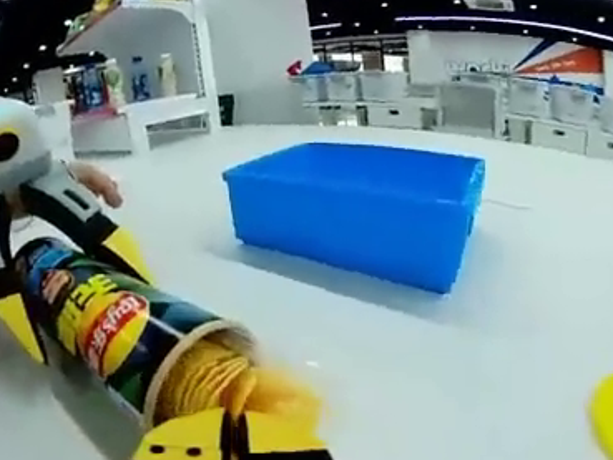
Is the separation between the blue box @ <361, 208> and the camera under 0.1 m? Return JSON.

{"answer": false}

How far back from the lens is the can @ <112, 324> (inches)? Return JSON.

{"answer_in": 5.2}

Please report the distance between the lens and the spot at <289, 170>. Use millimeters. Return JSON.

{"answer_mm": 415}

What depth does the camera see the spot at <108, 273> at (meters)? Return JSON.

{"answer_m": 0.172}

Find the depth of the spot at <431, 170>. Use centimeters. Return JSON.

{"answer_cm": 37.4}

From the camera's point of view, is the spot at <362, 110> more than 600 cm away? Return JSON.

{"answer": false}

